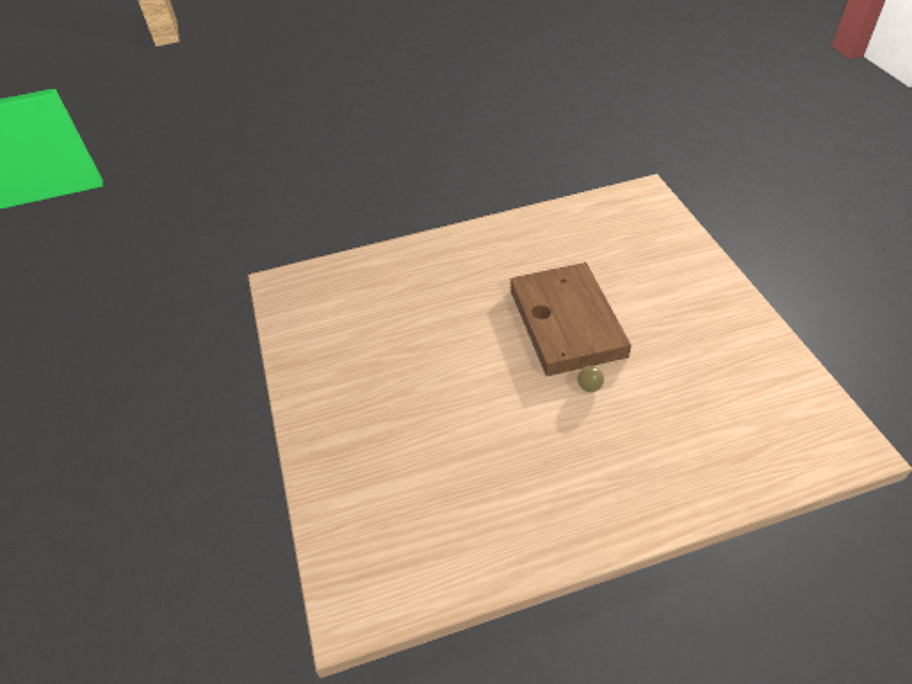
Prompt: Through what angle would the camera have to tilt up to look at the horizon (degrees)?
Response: Approximately 49°.

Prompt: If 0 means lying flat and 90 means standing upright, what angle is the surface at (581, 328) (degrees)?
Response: Approximately 0°.

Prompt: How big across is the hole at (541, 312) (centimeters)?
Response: Approximately 3 centimeters.

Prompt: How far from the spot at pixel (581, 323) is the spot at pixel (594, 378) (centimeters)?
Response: Approximately 11 centimeters.

